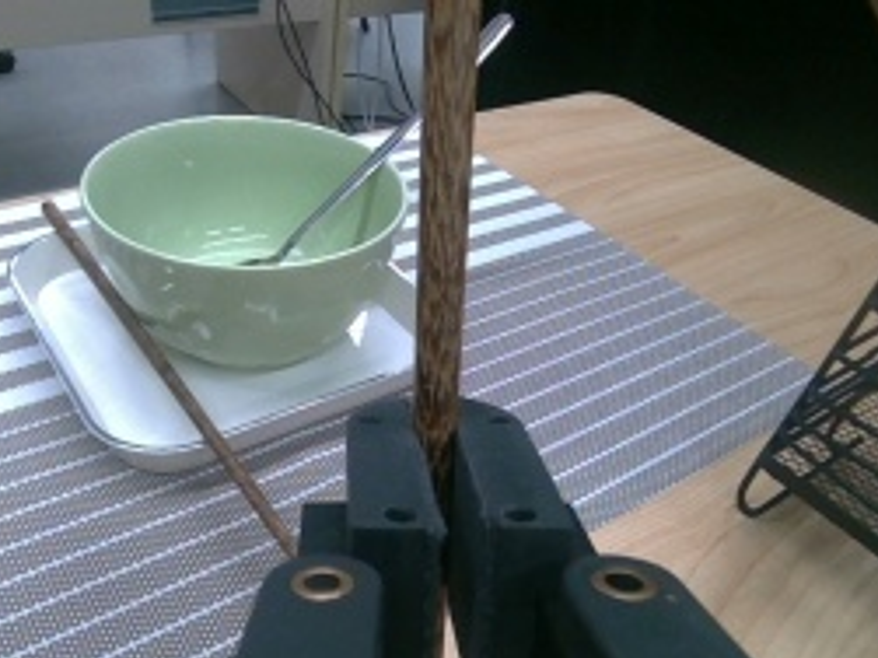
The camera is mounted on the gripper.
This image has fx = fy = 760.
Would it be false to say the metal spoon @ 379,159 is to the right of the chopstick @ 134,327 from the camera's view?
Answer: No
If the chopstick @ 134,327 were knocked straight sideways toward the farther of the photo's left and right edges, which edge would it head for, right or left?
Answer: Right
